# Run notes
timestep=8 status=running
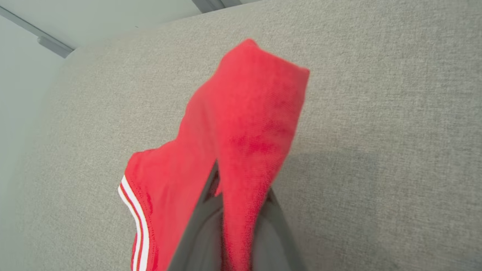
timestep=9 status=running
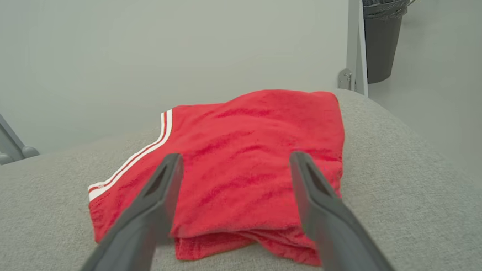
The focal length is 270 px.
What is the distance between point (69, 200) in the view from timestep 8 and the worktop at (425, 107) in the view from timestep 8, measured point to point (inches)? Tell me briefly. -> The distance is about 15.4 inches.
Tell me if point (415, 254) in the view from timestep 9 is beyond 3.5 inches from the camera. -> Yes.
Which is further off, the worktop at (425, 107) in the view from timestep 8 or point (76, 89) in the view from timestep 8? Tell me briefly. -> Point (76, 89) in the view from timestep 8, it's more distant.
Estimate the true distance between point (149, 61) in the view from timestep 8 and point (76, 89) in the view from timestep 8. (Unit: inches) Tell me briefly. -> Roughly 7.2 inches.
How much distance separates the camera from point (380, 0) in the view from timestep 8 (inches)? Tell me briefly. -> It's about 8.8 inches away.
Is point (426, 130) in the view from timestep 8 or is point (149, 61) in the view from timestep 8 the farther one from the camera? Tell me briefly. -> Point (149, 61) in the view from timestep 8 sits farther back.
